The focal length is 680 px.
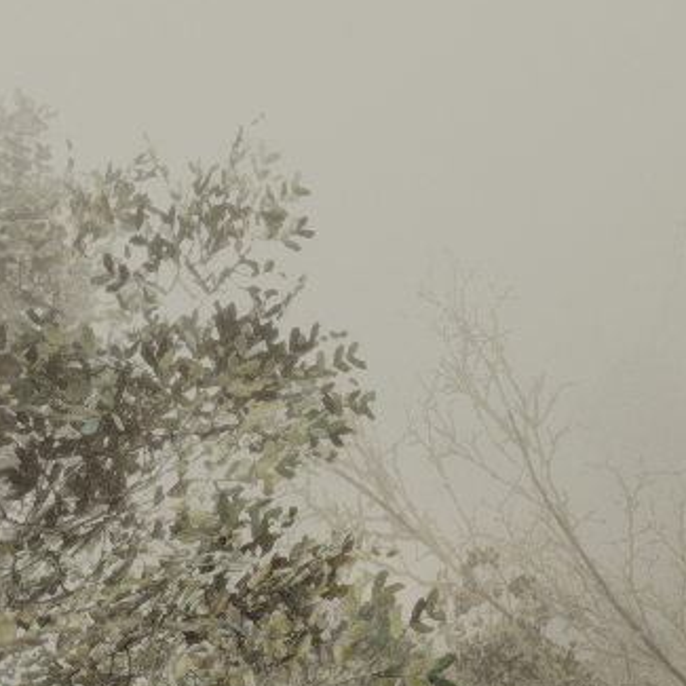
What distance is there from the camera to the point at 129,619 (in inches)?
156

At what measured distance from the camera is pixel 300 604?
4.00m

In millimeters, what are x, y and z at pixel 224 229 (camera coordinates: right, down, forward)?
(-828, -845, 4840)

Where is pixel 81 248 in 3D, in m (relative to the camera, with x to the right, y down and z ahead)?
(-2.08, -0.80, 5.52)

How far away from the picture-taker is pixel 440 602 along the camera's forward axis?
1149cm

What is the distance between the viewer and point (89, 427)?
3.56 meters

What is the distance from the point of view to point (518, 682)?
10.2 m

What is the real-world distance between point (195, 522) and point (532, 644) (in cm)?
880

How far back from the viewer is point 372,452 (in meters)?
11.7
